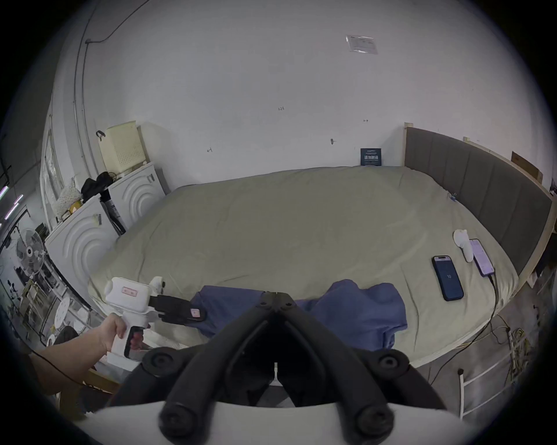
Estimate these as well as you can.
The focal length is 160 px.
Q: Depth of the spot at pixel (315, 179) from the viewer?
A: I'd estimate 0.928 meters.
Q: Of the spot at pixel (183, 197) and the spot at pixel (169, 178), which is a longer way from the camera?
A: It would be the spot at pixel (169, 178).
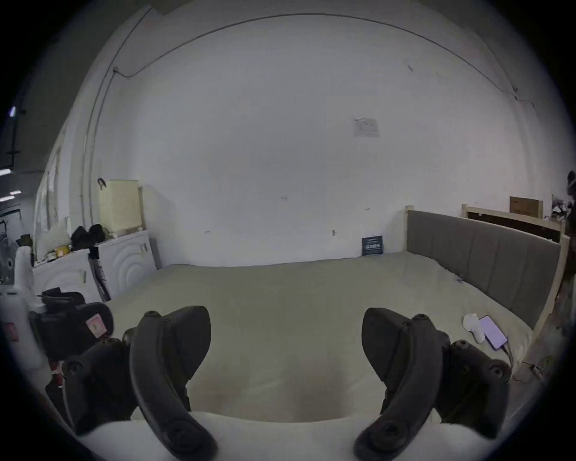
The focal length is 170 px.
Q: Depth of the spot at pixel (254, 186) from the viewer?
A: I'd estimate 1.198 meters.
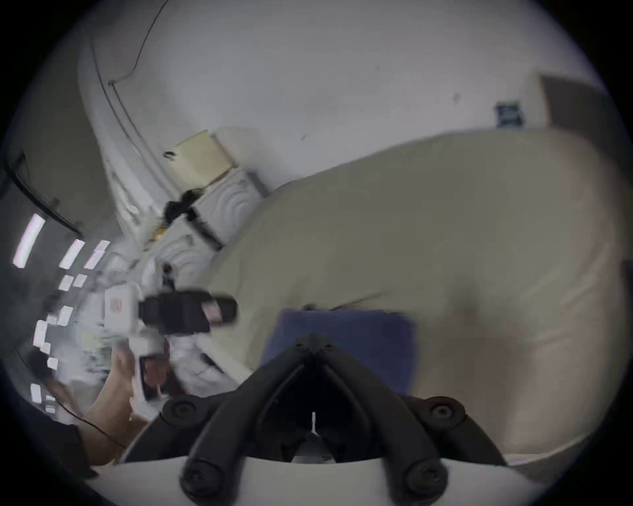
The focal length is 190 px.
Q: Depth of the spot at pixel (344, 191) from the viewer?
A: I'd estimate 0.691 meters.
